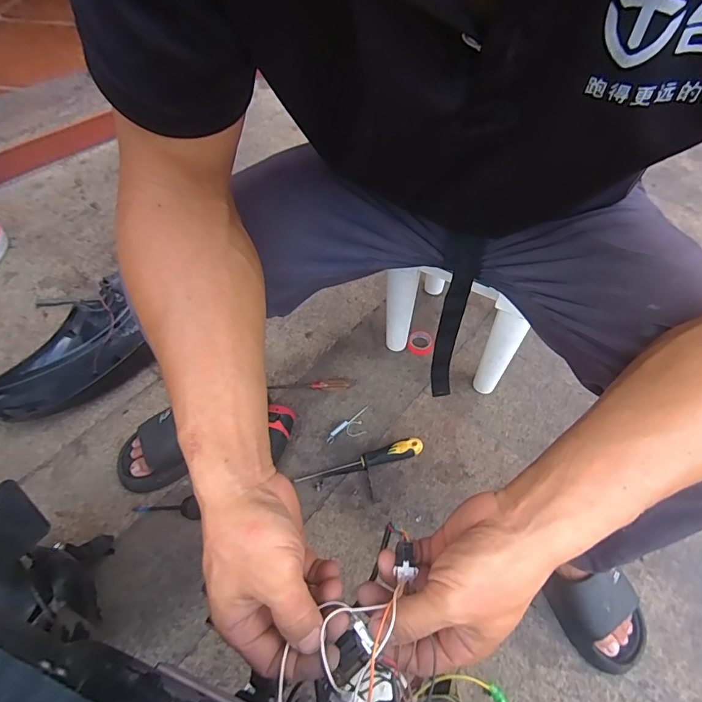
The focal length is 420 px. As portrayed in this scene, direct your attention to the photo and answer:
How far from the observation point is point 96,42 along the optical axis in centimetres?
23.3

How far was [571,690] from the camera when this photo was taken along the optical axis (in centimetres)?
52.7

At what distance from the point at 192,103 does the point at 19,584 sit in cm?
44.4

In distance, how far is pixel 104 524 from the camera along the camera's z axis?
2.182 ft

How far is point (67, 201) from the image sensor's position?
1148mm

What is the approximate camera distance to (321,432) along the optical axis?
0.760 m

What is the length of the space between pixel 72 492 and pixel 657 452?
0.792 metres

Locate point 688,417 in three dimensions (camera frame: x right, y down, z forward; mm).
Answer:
(190, 38, 222)

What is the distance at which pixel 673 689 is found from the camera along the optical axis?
524 mm

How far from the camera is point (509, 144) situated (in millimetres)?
251

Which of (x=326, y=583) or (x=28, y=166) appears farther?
(x=28, y=166)

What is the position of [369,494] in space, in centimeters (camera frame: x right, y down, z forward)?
(3.3, 24.1, 69.0)

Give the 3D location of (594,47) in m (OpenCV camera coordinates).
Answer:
(0.108, -0.133, 0.184)

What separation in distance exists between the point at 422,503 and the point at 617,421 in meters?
0.492

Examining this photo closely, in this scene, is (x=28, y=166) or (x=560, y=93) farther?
(x=28, y=166)

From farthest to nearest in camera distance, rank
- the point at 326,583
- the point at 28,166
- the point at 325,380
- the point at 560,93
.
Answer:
the point at 28,166
the point at 325,380
the point at 326,583
the point at 560,93

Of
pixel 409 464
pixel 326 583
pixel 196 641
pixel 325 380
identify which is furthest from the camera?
pixel 325 380

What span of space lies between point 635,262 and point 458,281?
0.195 metres

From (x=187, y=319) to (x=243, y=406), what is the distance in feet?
0.219

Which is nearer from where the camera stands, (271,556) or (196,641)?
(271,556)

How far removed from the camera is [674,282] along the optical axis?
32.3cm

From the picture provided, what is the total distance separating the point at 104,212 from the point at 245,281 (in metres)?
1.034

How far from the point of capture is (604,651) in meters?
0.532
